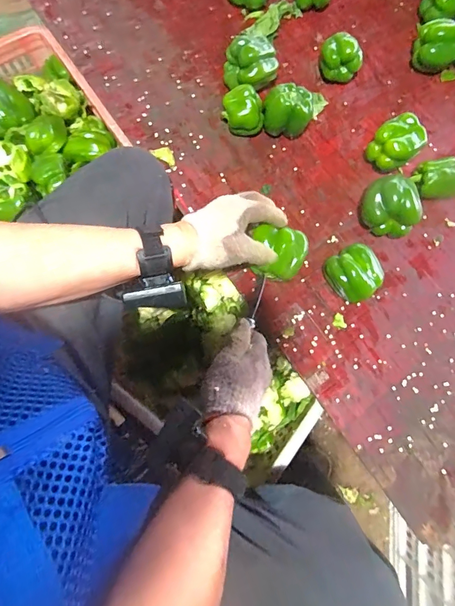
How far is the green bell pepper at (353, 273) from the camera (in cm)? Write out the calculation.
Endpoints: (340, 250), (370, 298)
Physical span ≈ 7.7 cm
Apparent span = √((370 − 340)² + (298 − 250)²) = 57 px
Focal length ≈ 380 px
Depth = focal length × physical span ÷ apparent span = 380 × 7.7 ÷ 57 = 51.3 cm
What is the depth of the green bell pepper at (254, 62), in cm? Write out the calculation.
Endpoints: (255, 35), (255, 90)
Physical span ≈ 8.8 cm
Apparent span = 90 − 35 = 55 px
Depth = focal length × physical span ÷ apparent span = 380 × 8.8 ÷ 55 = 60.8 cm
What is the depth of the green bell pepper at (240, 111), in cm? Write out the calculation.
Endpoints: (242, 84), (242, 137)
Physical span ≈ 8.1 cm
Apparent span = 137 − 84 = 53 px
Depth = focal length × physical span ÷ apparent span = 380 × 8.1 ÷ 53 = 58.1 cm
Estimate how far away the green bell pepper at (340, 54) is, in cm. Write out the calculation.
Endpoints: (340, 31), (340, 84)
Physical span ≈ 8.6 cm
Apparent span = 84 − 31 = 53 px
Depth = focal length × physical span ÷ apparent span = 380 × 8.6 ÷ 53 = 61.7 cm
